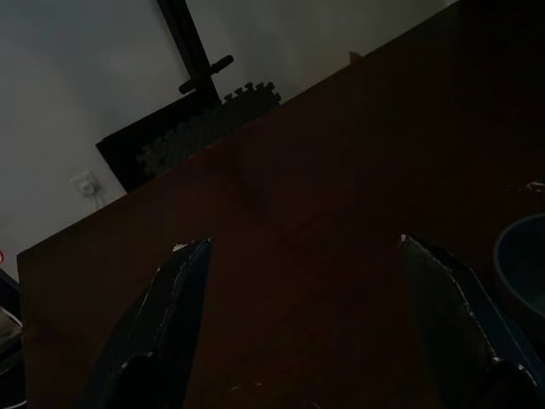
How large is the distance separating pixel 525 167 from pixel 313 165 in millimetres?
239

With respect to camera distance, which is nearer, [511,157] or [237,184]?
[511,157]

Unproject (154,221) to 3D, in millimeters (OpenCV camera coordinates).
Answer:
(-167, 25, 480)

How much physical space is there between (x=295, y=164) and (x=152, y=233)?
0.701ft

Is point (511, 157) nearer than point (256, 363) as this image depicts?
No

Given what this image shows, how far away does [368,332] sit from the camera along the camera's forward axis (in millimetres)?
274

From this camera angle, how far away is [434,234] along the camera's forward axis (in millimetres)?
330

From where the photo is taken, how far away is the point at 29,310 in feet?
1.338

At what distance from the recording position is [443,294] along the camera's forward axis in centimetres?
8.6

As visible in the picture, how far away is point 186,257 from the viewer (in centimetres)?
9.6

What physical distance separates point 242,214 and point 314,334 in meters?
0.193

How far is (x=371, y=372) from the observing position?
25.0 cm

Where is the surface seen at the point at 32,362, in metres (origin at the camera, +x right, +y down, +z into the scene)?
(-0.241, 0.158, 0.345)

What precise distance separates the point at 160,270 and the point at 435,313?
2.81 inches

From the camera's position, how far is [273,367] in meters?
0.273

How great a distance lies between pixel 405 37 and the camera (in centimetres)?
76.8

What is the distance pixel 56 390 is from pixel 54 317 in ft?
0.319

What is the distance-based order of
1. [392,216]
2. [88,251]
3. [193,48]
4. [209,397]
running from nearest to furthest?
[209,397] < [392,216] < [88,251] < [193,48]

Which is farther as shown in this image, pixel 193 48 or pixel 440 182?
pixel 193 48

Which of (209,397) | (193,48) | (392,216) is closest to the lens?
(209,397)

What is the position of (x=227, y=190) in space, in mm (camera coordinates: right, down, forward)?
(-67, -17, 488)

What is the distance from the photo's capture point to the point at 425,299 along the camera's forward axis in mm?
95

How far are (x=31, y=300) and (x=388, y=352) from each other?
0.414m
